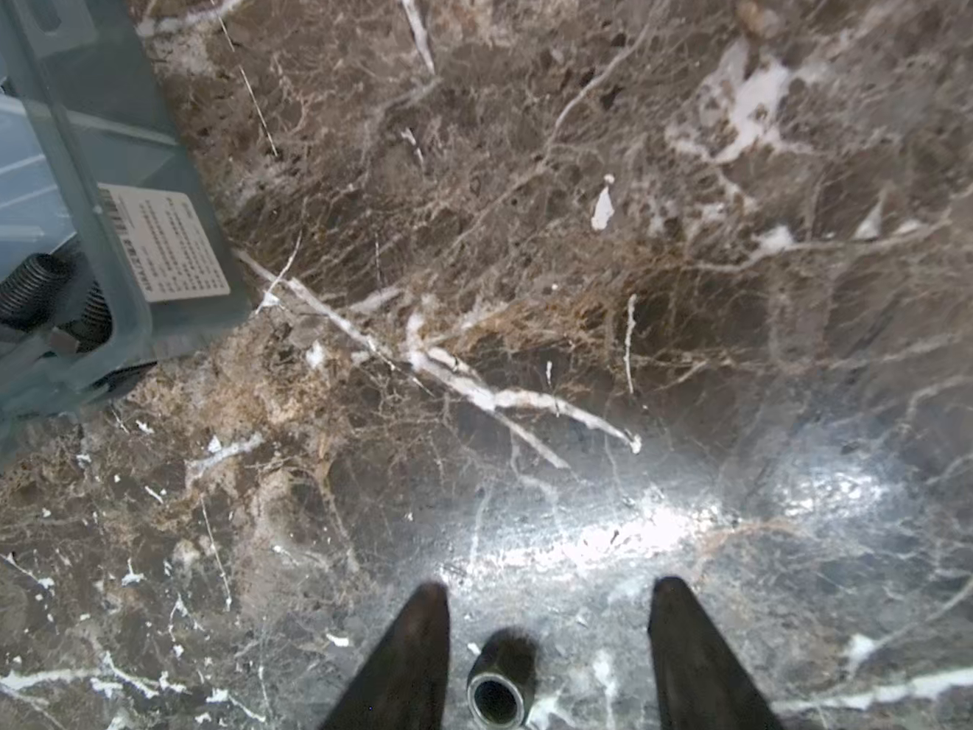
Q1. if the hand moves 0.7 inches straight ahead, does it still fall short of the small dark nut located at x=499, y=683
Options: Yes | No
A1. Yes

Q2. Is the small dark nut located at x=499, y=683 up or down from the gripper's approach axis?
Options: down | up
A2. down

